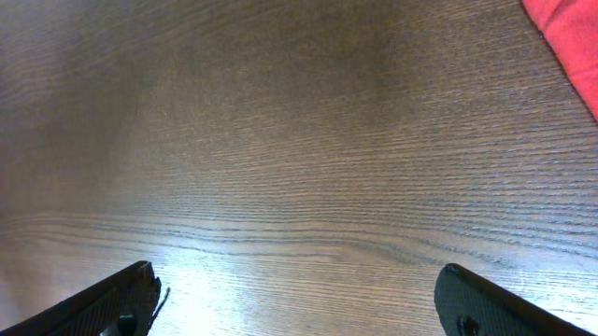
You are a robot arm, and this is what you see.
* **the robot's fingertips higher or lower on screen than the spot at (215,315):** higher
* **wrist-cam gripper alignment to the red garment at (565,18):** 119 millimeters to the right / 76 millimeters up
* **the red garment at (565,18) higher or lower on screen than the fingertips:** higher
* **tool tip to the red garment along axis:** 78 millimeters
